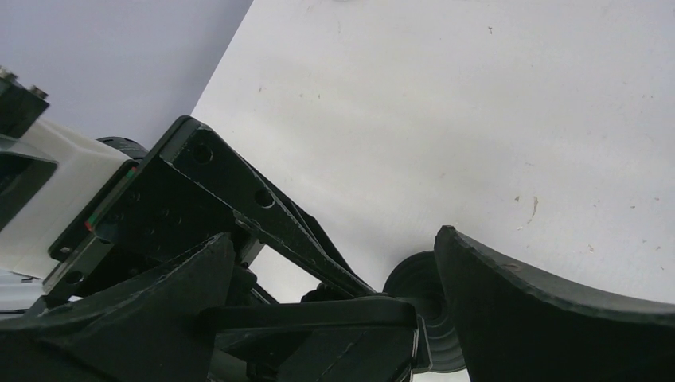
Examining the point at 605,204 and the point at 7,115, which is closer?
the point at 7,115

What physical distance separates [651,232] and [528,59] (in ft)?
0.665

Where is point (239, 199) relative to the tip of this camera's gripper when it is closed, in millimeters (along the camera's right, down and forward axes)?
(-41, -16, 1)

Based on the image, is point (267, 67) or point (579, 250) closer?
point (579, 250)

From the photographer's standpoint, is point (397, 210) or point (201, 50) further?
point (201, 50)

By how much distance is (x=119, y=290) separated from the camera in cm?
8.2

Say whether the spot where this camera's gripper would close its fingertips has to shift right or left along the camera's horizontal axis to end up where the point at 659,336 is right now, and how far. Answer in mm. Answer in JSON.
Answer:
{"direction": "right", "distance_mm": 45}

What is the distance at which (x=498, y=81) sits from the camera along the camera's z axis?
0.374 m

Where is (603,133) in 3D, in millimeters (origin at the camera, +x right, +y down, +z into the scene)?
(242, -55, 310)

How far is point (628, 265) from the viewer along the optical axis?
10.79 inches

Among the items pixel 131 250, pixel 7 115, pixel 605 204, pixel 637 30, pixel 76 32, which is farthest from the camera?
pixel 76 32

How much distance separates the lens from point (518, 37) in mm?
377

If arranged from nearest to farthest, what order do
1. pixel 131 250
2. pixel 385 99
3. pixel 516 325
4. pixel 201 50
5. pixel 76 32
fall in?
pixel 516 325 → pixel 131 250 → pixel 385 99 → pixel 76 32 → pixel 201 50

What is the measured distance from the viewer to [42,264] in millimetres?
141

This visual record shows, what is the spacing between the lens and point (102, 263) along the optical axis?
0.152 meters

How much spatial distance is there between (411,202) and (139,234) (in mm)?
292

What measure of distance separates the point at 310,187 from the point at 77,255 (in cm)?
33.1

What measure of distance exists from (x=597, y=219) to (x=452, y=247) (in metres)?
0.249

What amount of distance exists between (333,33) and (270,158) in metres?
0.218

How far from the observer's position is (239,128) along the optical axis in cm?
58.2

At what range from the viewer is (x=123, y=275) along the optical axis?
16.1 cm

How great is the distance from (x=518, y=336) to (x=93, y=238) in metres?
0.159

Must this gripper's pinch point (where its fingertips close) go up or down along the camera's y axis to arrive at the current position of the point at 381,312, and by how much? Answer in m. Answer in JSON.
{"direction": "down", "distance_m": 0.020}

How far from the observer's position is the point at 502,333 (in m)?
0.087

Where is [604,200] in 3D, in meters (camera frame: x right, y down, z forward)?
(0.231, 0.005, 0.295)

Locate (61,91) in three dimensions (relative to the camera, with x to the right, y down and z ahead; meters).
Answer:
(-0.447, -0.167, 0.550)

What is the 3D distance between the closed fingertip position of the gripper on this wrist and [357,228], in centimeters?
26.2
